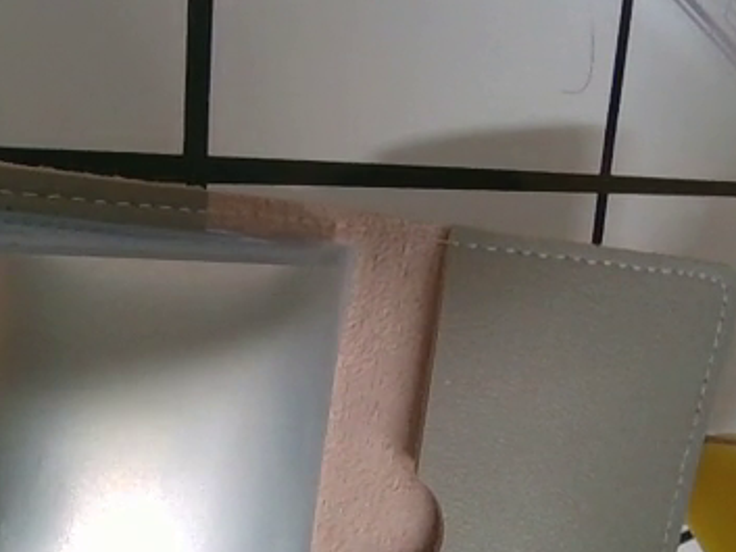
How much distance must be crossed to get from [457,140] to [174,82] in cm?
5.7

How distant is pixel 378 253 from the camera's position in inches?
5.03

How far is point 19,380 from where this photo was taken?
0.289 ft

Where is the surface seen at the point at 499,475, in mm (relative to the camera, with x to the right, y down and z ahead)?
(22, 34, 139)

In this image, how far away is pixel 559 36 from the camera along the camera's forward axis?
16.4cm

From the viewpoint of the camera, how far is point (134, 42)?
0.11m

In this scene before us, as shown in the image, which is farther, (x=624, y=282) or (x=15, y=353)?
(x=624, y=282)

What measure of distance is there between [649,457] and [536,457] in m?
0.02

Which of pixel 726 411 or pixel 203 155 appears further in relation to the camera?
pixel 726 411

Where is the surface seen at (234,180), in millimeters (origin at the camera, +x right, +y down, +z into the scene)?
(-20, -14, 122)

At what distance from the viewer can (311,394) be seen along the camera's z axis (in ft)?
0.37

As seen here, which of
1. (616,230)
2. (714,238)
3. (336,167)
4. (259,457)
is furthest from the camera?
(714,238)

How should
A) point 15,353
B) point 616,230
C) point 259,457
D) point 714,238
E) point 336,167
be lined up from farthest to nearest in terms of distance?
point 714,238
point 616,230
point 336,167
point 259,457
point 15,353

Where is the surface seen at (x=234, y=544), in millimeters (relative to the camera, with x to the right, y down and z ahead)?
(-18, 36, 109)

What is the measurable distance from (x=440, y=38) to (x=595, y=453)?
7.7 cm

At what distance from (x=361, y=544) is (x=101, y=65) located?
0.272 ft

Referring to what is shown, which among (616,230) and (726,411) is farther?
(726,411)

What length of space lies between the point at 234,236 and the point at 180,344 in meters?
0.02

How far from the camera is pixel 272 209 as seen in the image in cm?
12.6

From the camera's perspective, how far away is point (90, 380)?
92 mm

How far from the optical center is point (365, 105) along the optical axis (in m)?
0.14

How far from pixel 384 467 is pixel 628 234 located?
92 millimetres

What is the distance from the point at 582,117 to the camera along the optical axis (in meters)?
0.17
